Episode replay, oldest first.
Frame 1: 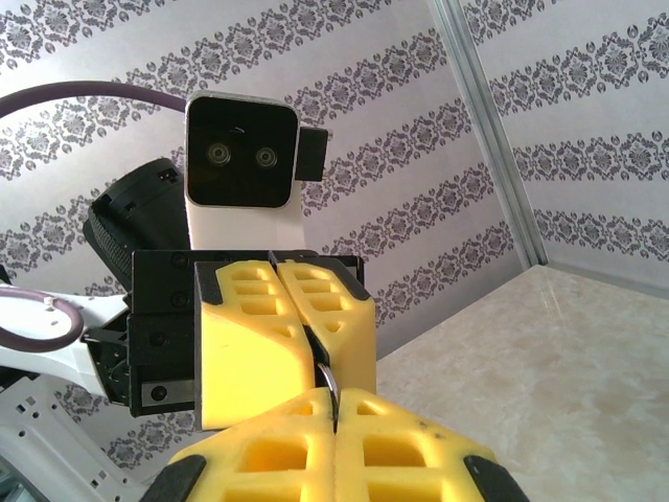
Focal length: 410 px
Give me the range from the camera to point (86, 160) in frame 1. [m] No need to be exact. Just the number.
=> 0.66
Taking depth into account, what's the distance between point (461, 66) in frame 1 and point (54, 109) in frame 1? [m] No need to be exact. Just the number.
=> 0.70
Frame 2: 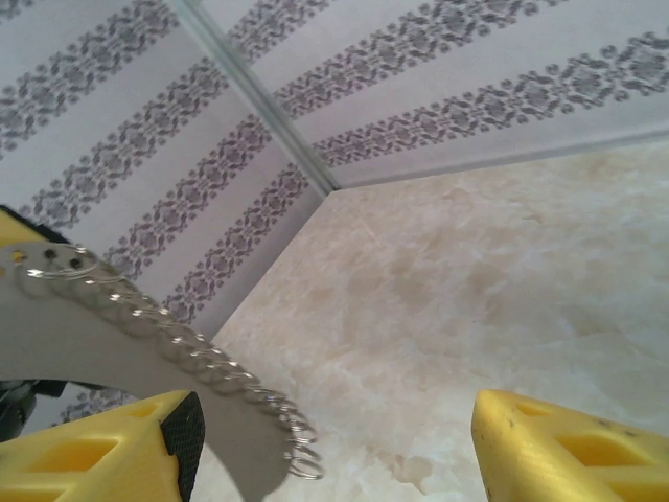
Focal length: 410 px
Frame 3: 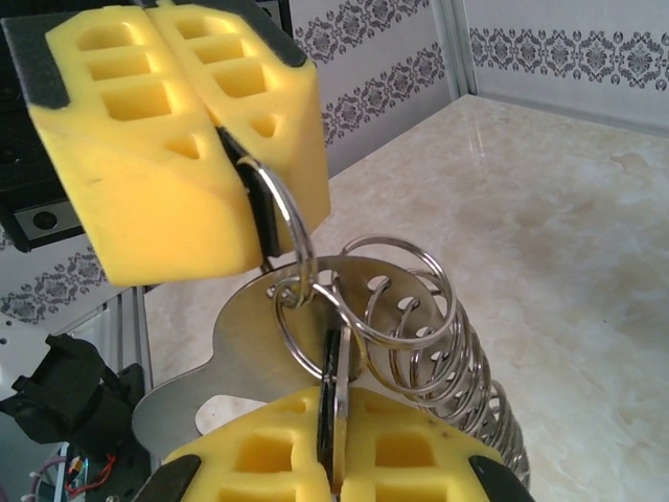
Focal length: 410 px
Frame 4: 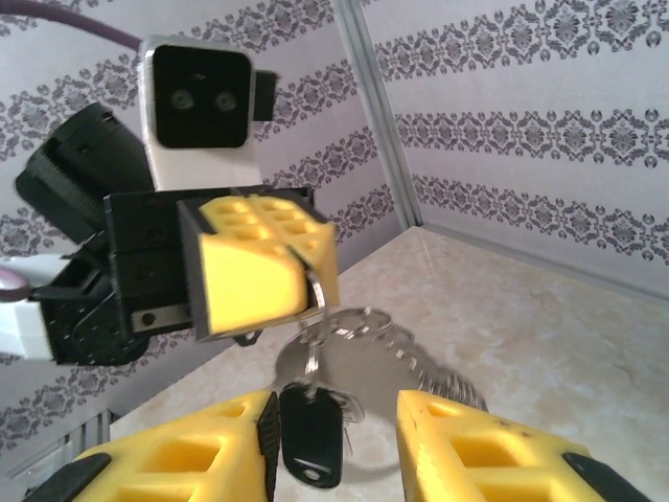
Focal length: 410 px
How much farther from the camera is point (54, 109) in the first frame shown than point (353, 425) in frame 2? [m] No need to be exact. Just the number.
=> 0.20
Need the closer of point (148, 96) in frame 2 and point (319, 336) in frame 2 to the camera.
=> point (319, 336) in frame 2
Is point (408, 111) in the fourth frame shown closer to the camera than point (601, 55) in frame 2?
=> no
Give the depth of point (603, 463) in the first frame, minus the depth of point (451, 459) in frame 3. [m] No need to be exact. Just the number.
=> 0.36
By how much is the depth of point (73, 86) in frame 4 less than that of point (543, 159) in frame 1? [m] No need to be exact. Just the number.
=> 0.14
